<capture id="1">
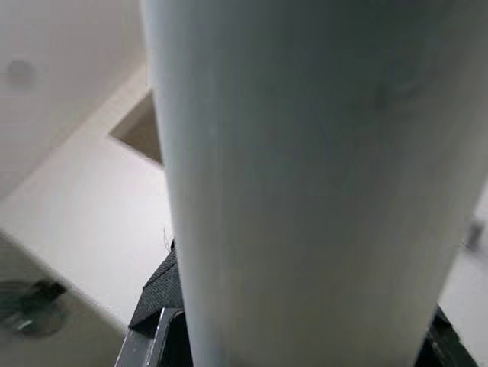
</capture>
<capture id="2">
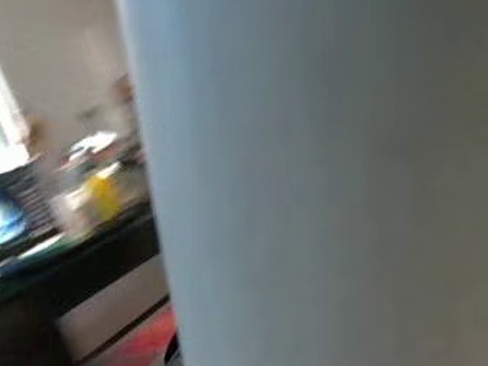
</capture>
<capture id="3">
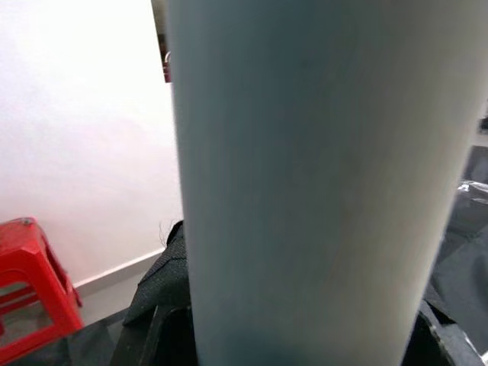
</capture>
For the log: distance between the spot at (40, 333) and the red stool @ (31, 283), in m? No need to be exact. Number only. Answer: 0.18
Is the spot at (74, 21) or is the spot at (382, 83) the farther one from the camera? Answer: spot at (74, 21)
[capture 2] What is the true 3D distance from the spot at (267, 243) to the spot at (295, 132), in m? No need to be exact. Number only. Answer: 0.01
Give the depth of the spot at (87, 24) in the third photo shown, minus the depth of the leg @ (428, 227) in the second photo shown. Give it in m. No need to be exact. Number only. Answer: 0.80
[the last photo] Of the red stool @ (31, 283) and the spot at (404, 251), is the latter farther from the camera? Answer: no
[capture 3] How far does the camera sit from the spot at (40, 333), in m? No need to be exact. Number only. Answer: 0.92
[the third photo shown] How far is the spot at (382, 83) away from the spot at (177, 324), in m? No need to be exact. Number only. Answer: 0.06
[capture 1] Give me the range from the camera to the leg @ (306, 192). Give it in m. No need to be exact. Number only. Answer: 0.05
